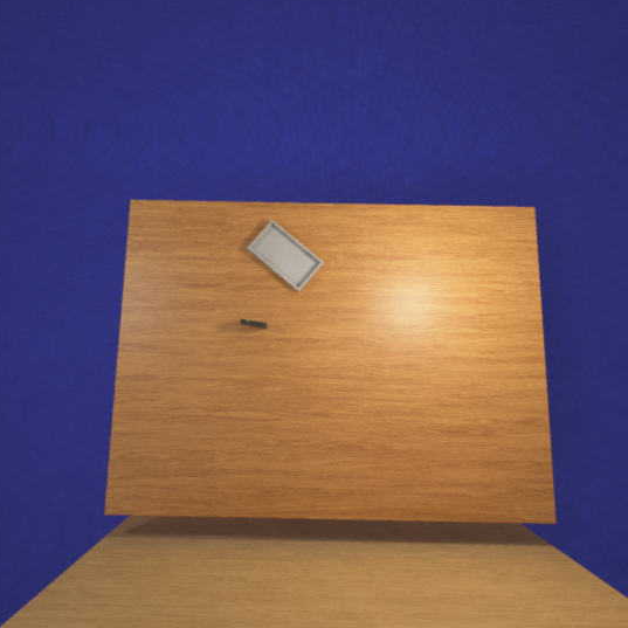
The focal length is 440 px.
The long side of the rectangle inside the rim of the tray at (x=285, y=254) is 16.0 centimeters.
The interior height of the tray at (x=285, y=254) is 1.5 centimeters.
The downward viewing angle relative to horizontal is 83 deg.
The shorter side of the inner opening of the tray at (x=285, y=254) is 8.6 centimeters.
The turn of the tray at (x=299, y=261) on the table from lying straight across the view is 40 deg.
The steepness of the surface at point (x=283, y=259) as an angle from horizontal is 0 deg.
